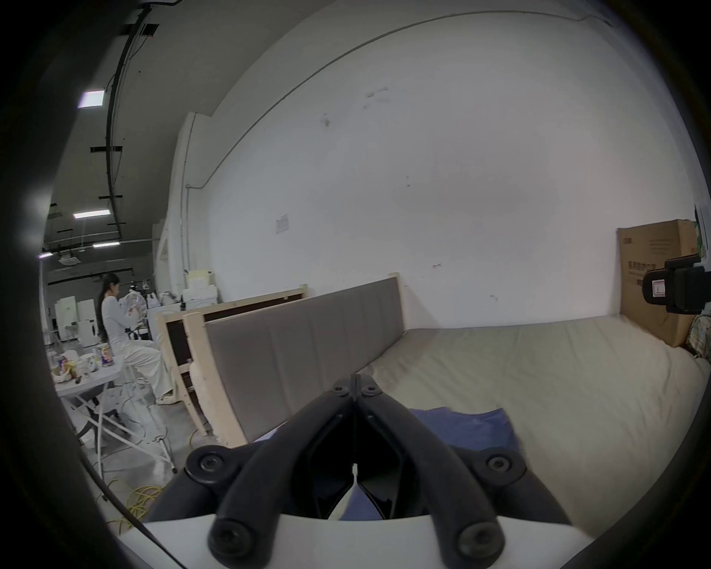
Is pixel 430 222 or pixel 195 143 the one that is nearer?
pixel 430 222

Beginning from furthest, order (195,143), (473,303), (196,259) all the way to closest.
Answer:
(196,259) → (195,143) → (473,303)

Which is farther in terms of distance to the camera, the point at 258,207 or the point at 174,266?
the point at 174,266

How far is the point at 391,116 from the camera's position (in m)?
1.216

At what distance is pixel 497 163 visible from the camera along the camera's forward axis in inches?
36.32

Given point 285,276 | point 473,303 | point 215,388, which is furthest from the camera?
point 285,276

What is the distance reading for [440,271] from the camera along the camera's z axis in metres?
1.229

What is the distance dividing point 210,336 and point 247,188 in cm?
255.3

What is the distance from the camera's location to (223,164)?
2.720 m

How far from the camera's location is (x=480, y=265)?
3.571 feet

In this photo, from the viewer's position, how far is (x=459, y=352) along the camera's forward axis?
839 mm

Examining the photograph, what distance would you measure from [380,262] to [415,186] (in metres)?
0.571

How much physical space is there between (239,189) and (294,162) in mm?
1192

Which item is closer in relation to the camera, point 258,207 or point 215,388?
point 215,388

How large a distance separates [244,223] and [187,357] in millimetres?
1881

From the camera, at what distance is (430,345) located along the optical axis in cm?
100.3

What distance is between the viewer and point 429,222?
1223 millimetres

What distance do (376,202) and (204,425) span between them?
1.955 metres

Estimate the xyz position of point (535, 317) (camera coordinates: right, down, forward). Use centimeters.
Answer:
(104.5, 18.9, 92.2)

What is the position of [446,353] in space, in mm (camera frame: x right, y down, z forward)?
(411, 311, 867)

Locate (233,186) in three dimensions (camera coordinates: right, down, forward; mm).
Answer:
(-1793, -1437, 2517)

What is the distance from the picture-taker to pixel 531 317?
935 mm

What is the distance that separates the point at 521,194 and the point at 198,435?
8.044ft
